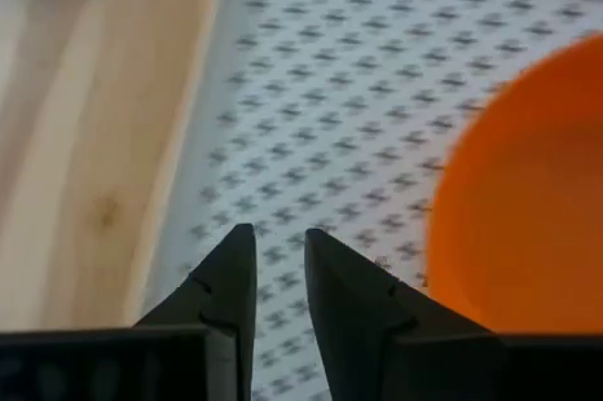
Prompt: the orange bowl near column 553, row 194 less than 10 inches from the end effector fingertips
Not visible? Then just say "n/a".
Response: yes

